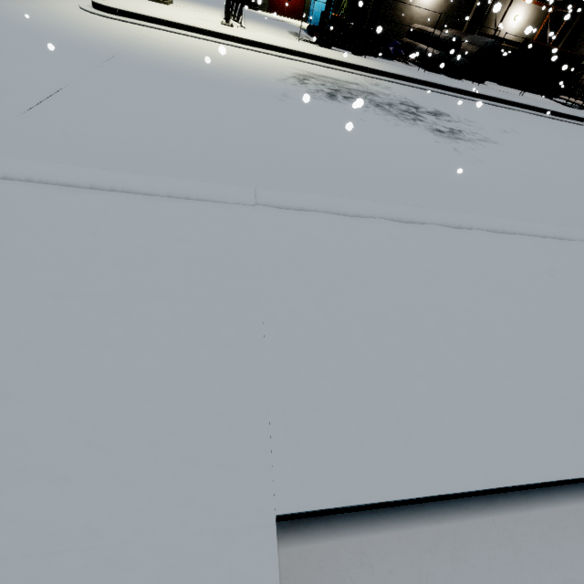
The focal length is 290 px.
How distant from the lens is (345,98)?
834 centimetres

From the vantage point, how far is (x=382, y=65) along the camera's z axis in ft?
43.7

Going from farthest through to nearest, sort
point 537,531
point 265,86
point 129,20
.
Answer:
point 129,20, point 265,86, point 537,531

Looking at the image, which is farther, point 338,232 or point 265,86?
point 265,86

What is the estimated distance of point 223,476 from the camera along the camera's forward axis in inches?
51.1

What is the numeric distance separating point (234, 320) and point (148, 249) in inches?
36.6

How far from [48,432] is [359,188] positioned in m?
4.26

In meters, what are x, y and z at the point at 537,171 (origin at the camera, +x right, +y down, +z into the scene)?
(5.82, -2.87, 6.93)

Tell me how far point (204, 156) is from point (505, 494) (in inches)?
183

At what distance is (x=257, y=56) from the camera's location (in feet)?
33.6

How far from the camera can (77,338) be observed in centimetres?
162

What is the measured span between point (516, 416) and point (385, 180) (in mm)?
3872

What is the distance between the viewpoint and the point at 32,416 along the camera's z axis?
1.32 metres

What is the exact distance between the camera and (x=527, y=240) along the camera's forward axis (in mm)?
3586

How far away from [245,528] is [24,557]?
0.77 metres

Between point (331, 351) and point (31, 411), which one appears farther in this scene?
point (331, 351)

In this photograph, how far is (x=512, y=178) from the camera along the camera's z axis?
20.1 feet

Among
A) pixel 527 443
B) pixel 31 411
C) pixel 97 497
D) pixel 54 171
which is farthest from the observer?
pixel 54 171

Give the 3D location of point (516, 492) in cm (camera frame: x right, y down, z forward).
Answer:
(150, 134, 195)

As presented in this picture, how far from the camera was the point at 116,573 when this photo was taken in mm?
1045

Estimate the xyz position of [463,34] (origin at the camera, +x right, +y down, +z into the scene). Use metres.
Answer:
(10.79, -16.26, 18.42)

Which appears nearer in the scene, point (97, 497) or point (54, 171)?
point (97, 497)

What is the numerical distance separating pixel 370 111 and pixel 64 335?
8636 mm
